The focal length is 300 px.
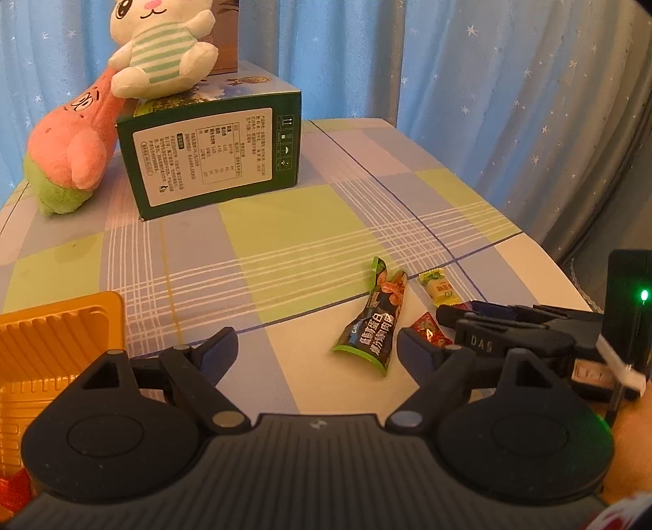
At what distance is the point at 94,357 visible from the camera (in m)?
0.181

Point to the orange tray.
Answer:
[53, 347]

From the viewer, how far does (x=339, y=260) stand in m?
0.305

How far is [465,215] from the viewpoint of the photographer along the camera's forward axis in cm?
38.5

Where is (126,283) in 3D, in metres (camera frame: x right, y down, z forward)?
(-0.188, 0.025, 0.256)

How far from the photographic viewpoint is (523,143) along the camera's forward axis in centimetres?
74.4

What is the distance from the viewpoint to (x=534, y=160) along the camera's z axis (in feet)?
2.572

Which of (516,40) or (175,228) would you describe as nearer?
(175,228)

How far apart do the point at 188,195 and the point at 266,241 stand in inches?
4.37

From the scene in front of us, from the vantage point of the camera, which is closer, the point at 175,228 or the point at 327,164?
the point at 175,228

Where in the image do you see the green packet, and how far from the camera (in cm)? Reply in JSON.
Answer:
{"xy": [373, 326], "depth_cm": 24.0}

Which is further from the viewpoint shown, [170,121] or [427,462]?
[170,121]

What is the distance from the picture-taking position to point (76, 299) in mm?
167

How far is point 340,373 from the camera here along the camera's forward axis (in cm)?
22.5

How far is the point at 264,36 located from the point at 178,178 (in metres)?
0.343

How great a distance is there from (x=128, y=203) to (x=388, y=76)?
0.536 metres

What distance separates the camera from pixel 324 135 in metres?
0.515

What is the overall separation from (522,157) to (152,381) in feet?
3.520

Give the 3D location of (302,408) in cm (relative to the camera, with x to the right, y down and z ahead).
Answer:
(-1.1, 11.0, 20.4)
